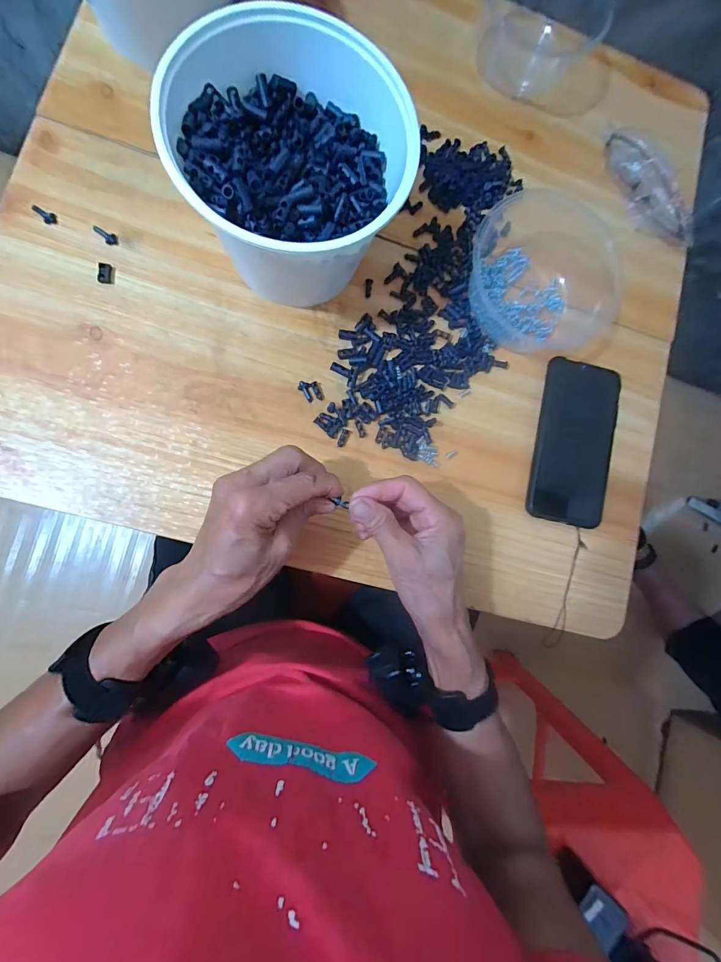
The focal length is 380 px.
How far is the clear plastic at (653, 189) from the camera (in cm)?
41.1
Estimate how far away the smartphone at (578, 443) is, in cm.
38.7
